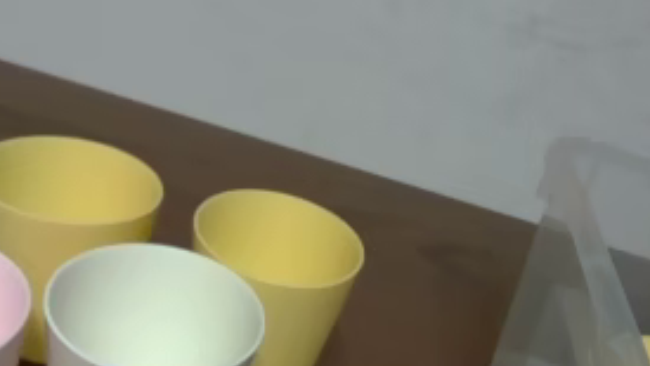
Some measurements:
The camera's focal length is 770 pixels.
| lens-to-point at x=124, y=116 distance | 61.7 centimeters |
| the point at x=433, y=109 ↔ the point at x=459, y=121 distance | 2.3 centimeters |
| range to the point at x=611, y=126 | 58.9 centimeters |
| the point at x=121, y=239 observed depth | 31.2 centimeters |
